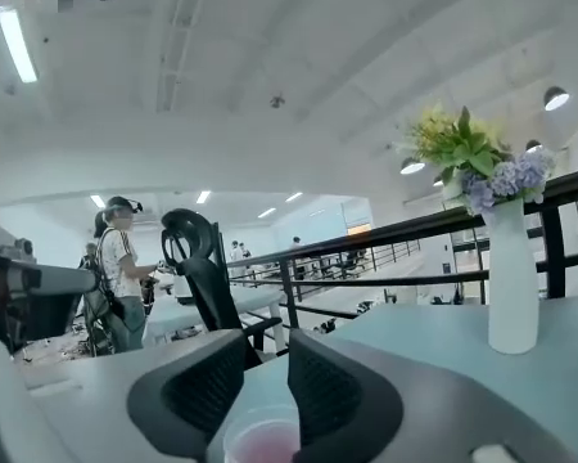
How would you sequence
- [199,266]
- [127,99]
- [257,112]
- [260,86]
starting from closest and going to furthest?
[199,266] → [127,99] → [260,86] → [257,112]

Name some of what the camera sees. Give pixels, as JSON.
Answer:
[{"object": "vase", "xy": [513, 281]}, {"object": "cup", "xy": [261, 454]}]

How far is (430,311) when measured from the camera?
0.469 m

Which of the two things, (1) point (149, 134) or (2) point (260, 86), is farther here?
(2) point (260, 86)

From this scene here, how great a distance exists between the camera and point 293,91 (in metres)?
2.962

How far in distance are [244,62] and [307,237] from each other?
13.688 ft

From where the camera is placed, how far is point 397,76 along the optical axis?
9.296 ft

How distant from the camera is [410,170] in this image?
349.9 cm

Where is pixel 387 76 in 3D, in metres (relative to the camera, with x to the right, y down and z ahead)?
(1.821, -2.788, 2.847)

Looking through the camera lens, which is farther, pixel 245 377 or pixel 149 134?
pixel 149 134

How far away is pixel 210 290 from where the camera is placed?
1.324 feet

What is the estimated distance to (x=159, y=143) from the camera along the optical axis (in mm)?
2336

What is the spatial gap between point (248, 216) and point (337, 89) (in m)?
3.603

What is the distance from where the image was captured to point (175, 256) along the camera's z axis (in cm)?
57.3

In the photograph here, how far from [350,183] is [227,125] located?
10.128 feet

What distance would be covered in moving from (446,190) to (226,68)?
308.9 centimetres

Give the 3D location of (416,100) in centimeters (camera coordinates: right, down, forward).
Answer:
(273.9, -274.8, 335.1)

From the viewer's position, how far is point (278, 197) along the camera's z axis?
17.410 ft
